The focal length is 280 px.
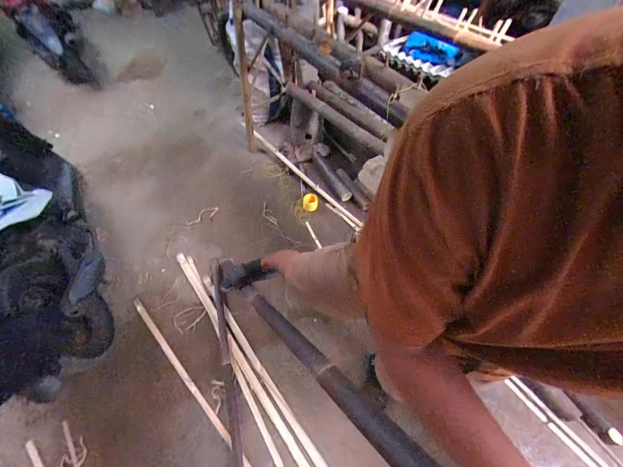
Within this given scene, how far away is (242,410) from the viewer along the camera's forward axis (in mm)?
1234

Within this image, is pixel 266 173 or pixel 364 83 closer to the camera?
pixel 364 83

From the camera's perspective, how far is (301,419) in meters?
1.213

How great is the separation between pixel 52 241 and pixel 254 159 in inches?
54.16

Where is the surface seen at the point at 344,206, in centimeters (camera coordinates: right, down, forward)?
(22.4, -19.0, 191.6)

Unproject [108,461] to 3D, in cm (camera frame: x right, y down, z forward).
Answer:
(-82.0, 92.2, 112.5)

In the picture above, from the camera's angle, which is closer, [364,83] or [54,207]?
[364,83]

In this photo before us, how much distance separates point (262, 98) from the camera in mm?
2312

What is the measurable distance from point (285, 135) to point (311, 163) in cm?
30.2

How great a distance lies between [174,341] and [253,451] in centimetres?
61.8

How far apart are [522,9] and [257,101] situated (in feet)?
5.937

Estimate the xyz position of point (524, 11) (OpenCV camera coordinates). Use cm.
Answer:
(92.2, -96.2, 119.8)

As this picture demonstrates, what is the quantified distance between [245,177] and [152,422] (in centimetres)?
152.2

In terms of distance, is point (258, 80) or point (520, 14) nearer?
point (520, 14)

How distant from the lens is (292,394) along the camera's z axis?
1.277 metres

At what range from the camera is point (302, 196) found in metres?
1.933

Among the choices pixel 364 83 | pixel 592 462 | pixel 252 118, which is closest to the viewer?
pixel 364 83

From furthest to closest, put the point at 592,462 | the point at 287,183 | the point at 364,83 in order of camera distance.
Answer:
1. the point at 287,183
2. the point at 592,462
3. the point at 364,83

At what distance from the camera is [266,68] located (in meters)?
2.092

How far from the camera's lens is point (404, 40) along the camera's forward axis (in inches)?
84.79

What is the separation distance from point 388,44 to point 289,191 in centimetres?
153.0

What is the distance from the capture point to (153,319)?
1.425 metres

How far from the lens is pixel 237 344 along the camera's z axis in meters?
1.367
